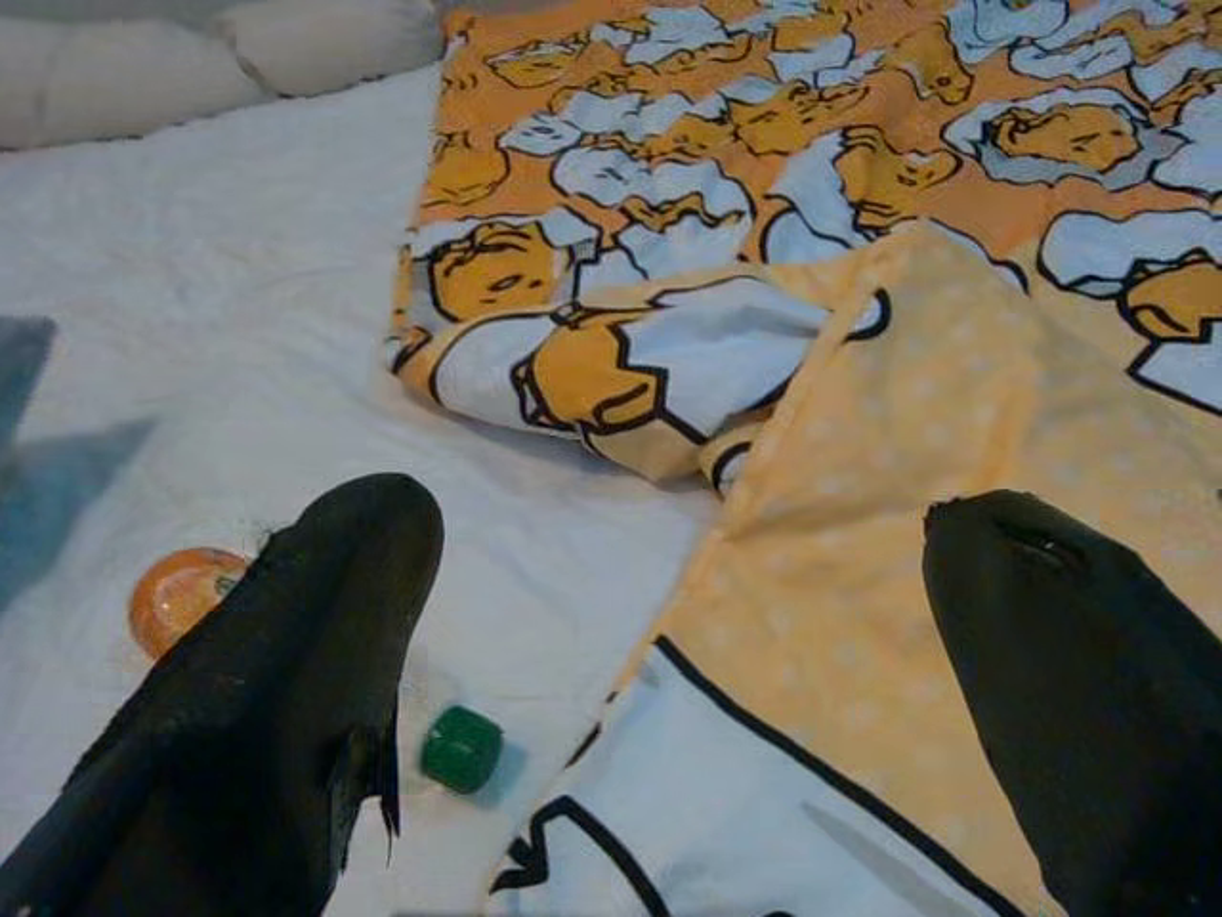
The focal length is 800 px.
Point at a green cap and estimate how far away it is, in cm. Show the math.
Position in the image: (463, 747)
Endpoints: (427, 733), (495, 767)
Size in the image = sqrt((495 - 427)^2 + (767 - 733)^2) = 76 px
True size: about 2.9 cm
Depth = focal length * true size / size in the image = 800 * 2.9 / 76 = 30.5 cm
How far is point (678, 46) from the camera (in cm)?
94.5
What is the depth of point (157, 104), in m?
1.01
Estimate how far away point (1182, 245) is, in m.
0.48
